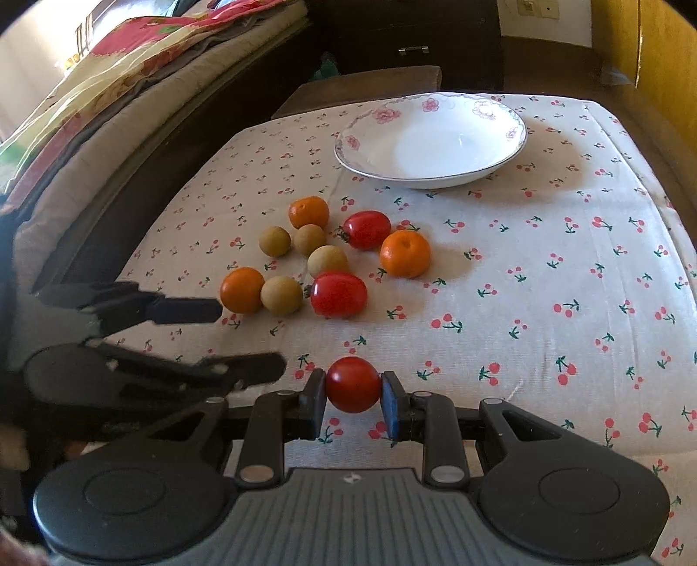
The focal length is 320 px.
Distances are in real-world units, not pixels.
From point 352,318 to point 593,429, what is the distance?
6.63 inches

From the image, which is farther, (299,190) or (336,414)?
(299,190)

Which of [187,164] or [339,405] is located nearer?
[339,405]

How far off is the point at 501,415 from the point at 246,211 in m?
0.32

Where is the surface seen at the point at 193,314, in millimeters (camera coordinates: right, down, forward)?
(-111, 8, 209)

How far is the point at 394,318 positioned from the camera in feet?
0.69

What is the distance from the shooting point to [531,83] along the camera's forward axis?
2.668 ft

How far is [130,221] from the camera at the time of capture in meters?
0.37

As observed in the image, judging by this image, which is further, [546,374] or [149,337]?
[149,337]

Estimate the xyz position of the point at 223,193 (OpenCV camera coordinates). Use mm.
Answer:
(-157, -134, 363)

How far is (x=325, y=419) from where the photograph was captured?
0.18m

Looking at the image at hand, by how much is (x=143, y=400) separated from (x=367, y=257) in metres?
0.18

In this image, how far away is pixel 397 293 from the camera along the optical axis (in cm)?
22.0

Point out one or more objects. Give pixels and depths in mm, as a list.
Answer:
- empty white bowl (435,145): 298 mm
- small red tomato (353,384): 134 mm
- cherry-print tablecloth (544,279): 191 mm

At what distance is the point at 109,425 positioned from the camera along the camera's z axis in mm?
92

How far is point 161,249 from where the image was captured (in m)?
0.33

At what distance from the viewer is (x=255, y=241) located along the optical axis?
29.2 cm

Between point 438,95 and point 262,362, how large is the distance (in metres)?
0.34
